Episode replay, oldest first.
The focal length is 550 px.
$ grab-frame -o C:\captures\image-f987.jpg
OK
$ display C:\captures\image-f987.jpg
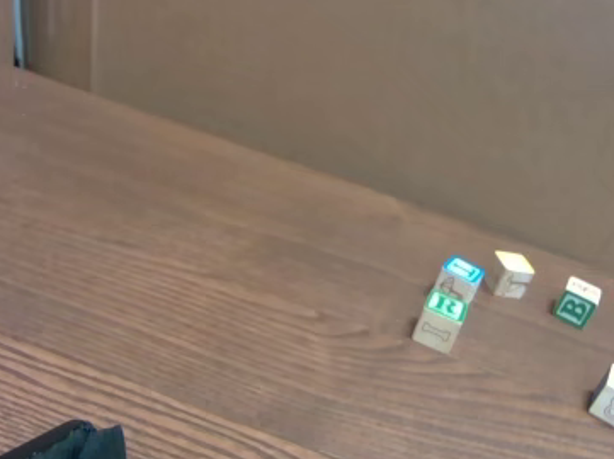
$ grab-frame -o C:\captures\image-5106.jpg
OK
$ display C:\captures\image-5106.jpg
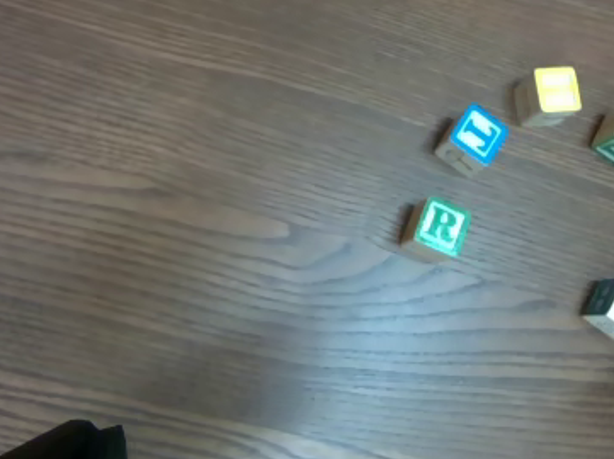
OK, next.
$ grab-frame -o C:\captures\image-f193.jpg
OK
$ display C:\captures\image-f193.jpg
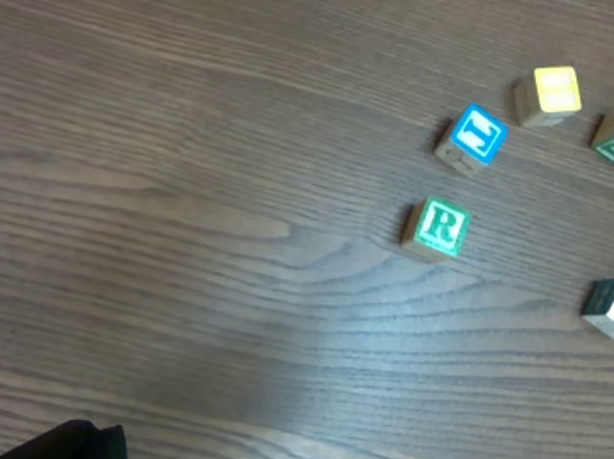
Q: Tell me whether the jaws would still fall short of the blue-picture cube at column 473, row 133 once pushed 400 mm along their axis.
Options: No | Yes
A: No
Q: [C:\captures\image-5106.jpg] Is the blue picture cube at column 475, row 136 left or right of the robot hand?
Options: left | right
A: right
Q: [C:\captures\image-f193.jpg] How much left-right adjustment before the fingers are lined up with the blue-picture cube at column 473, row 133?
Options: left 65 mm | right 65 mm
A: right 65 mm
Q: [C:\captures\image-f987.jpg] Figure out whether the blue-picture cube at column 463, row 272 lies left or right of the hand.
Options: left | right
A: right
